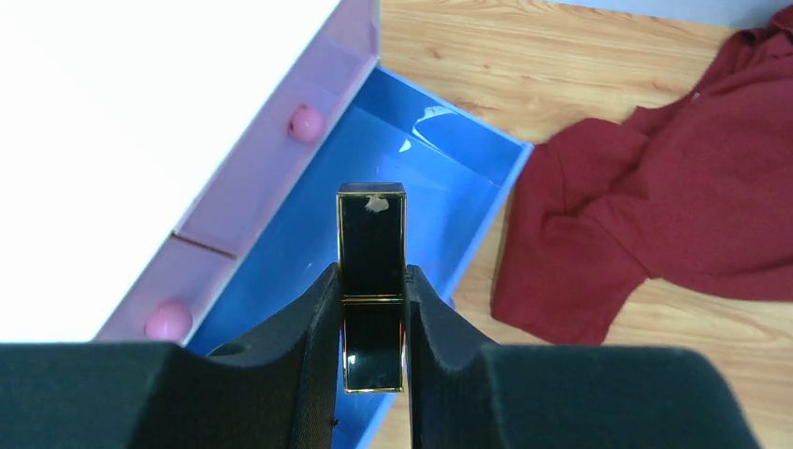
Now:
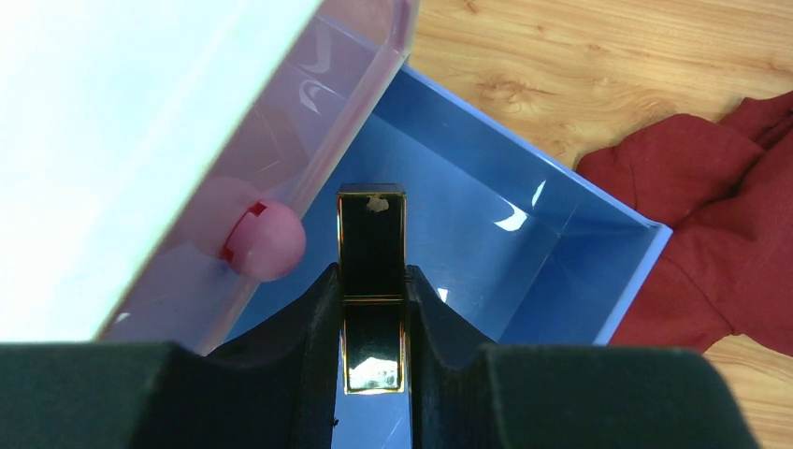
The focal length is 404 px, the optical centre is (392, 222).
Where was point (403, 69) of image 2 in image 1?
[377, 68]
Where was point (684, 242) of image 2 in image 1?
[601, 205]
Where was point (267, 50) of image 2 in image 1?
[316, 23]
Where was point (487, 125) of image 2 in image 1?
[426, 96]
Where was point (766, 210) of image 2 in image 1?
[654, 178]
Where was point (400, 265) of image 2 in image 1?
on the gripper
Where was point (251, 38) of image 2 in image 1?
[310, 20]
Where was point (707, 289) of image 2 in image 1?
[622, 240]
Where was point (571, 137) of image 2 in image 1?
hidden
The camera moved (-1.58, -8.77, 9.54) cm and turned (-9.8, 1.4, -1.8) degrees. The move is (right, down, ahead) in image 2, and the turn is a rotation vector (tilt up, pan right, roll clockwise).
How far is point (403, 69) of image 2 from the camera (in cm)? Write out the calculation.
Match in image 1: (377, 68)
Lens distortion: small
Without the rotation = (377, 68) rotated by (9.8, -1.4, 1.8) degrees = (372, -18)
Shift in y = -18 - 69 = -87 px
Pixels from centre = -18 - 222 = -240 px
Depth = (focal length * move down - pixels from centre * move ahead) / shift = (404 * (-8.77) - (-240) * 9.54) / (-87) = (-3543.08 - (-2289.6)) / (-87) = -1253.48 / (-87) = 14.4 cm
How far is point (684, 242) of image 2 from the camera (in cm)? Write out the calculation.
Match in image 1: (601, 205)
Lens distortion: small
Without the rotation = (601, 205) rotated by (9.8, -1.4, 1.8) degrees = (594, 142)
Shift in y = 142 - 242 = -100 px
Pixels from centre = 142 - 222 = -80 px
Depth = (focal length * move down - pixels from centre * move ahead) / shift = (404 * (-8.77) - (-80) * 9.54) / (-100) = (-3543.08 - (-763.2)) / (-100) = -2779.88 / (-100) = 27.8 cm
